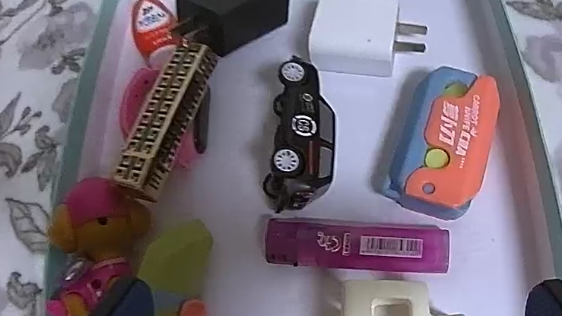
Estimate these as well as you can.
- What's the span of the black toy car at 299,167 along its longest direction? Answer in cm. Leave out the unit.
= 7
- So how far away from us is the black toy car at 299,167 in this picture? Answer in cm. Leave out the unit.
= 19
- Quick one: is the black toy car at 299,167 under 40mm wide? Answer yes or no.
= Yes.
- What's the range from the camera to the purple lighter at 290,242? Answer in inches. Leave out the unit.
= 8
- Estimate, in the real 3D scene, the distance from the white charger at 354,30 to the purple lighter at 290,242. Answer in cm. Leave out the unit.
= 11
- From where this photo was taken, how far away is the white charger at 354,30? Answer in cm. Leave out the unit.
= 22
